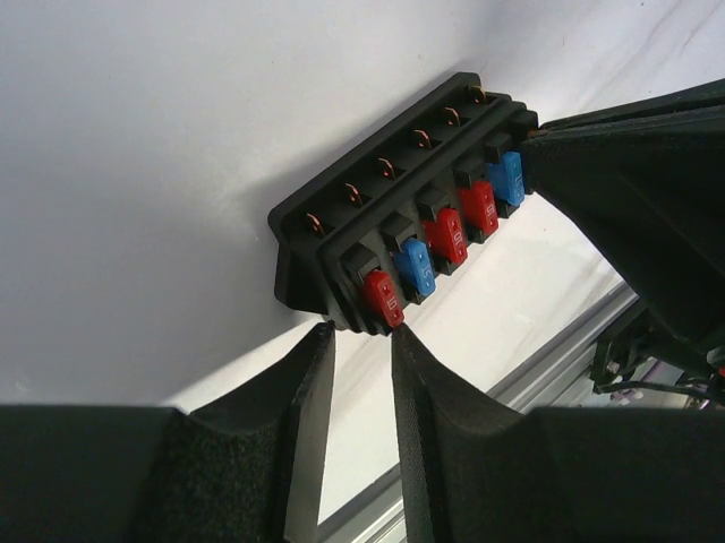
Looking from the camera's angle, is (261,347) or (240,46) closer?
(240,46)

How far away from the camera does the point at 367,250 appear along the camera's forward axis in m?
0.121

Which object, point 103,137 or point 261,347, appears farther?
point 261,347

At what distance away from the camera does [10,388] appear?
4.12 inches

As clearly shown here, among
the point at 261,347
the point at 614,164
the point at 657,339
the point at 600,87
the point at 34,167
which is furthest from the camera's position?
the point at 657,339

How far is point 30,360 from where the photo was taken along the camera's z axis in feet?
0.345

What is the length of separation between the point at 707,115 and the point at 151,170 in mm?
136

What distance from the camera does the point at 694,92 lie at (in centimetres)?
11.9

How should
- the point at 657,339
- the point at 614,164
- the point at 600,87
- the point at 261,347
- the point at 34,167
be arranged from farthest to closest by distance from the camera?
the point at 657,339 > the point at 600,87 > the point at 261,347 > the point at 614,164 > the point at 34,167

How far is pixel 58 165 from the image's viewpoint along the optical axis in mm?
95

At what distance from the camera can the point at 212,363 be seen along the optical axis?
0.138 m

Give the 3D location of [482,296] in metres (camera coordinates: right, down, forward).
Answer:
(0.061, 0.012, 0.228)

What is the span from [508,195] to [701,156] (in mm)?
53

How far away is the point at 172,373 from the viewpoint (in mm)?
131

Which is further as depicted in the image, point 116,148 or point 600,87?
point 600,87

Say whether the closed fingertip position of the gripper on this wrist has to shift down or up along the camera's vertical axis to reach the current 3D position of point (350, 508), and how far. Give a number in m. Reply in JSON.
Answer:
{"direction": "down", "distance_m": 0.100}

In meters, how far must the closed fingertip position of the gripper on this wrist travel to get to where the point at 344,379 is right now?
0.041

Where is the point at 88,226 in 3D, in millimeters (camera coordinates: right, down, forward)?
(-64, -11, 103)

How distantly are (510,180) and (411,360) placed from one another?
72mm

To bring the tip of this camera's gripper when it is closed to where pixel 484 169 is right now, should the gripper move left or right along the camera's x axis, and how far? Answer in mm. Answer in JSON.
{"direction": "right", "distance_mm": 45}

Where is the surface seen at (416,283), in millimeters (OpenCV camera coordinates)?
(16, 3, 130)

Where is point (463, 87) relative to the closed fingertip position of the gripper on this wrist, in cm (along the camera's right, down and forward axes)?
(4.1, -8.3, 0.4)

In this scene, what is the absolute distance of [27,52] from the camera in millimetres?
86

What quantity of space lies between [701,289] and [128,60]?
156 mm

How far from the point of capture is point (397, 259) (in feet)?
0.427

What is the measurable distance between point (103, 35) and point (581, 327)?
1.152ft

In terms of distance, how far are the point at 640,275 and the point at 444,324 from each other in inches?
3.85
